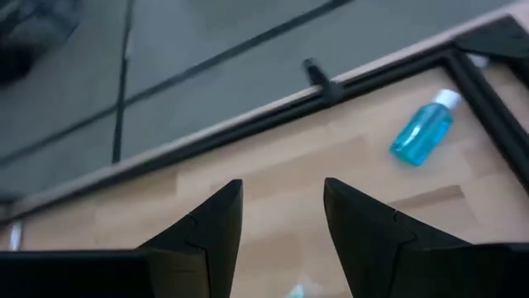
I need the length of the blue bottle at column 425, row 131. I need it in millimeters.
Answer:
96
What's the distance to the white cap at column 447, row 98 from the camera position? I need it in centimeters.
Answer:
29.7
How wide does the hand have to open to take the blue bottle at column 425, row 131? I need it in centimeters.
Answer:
3.6
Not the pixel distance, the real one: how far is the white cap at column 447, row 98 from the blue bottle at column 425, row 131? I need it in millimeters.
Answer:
48
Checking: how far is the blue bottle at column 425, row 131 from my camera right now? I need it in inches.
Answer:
11.4
